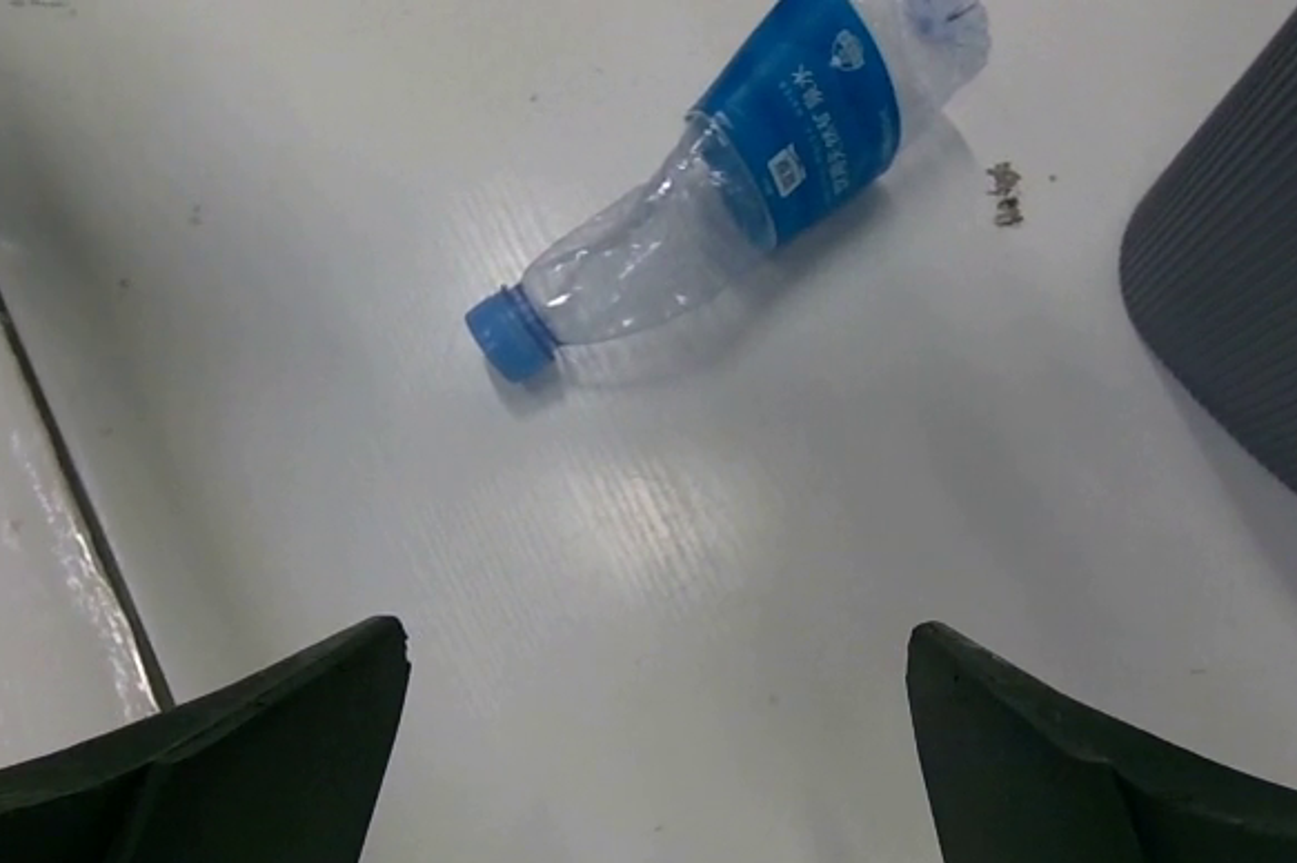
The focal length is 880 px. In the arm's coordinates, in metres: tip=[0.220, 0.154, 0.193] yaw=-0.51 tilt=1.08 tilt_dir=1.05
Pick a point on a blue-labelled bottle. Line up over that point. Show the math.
Blue-labelled bottle: pixel (808, 116)
Spot straight below the gripper: (660, 681)
Error right in the image ≈ 0.049 m
Error up in the image ≈ 0.191 m
Image right, in the arm's axes = (cos(yaw), sin(yaw)) = (cos(-0.51), sin(-0.51)) = (0.873, -0.488)
Image up, in the arm's axes = (-sin(yaw), cos(yaw)) = (0.488, 0.873)
Move = error right × image right + error up × image up = 0.049 × (0.873, -0.488) + 0.191 × (0.488, 0.873) = (0.136, 0.143) m
New position = tip + move = (0.220, 0.154) + (0.136, 0.143) = (0.356, 0.297) m
Distance to move = √(0.136² + 0.143²) = 0.197 m
Lined up to begin with (within 0.02 m)? 0.197 ≥ 0.02, so no
